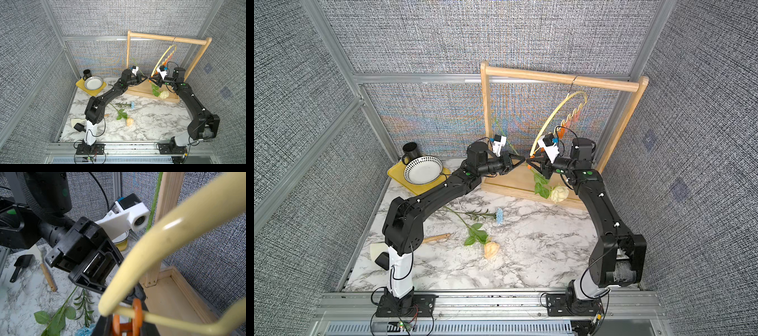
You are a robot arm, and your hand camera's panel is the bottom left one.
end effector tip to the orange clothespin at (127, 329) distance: 1.5 centimeters
